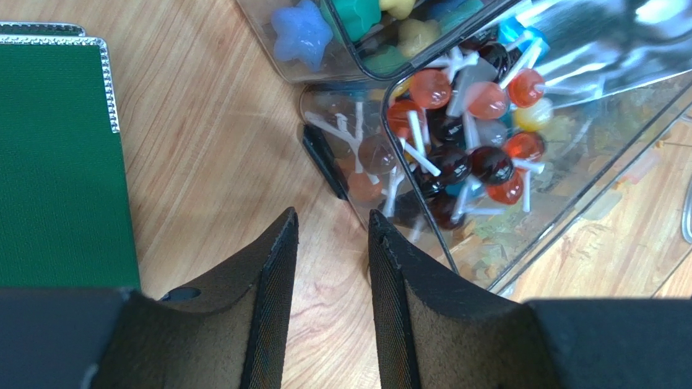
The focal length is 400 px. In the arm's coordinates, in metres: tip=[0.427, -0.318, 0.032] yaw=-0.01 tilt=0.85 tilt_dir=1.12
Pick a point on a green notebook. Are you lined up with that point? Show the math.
Green notebook: at (34, 221)
Spot straight below the gripper: (313, 210)
Gap right in the image ~ -0.092 m
Gap up in the image ~ 0.007 m, after correcting for the viewing angle (in raw pixels, the point is below the landing spot)
Image right, in the arm's axes = (cos(yaw), sin(yaw)) = (cos(-0.01), sin(-0.01)) = (1.000, -0.010)
Image up, in the arm's axes = (-sin(yaw), cos(yaw)) = (0.010, 1.000)
Move = gap right * image right + gap up * image up = -0.092 * (1.000, -0.010) + 0.007 * (0.010, 1.000) = (-0.092, 0.008) m
New position = tip + move = (0.427, -0.318) + (-0.092, 0.008) = (0.335, -0.310) m
Distance to move = sqrt((-0.092)**2 + 0.008**2) = 0.092 m
Lined up (within 0.02 m)? 0.092 >= 0.02, so no
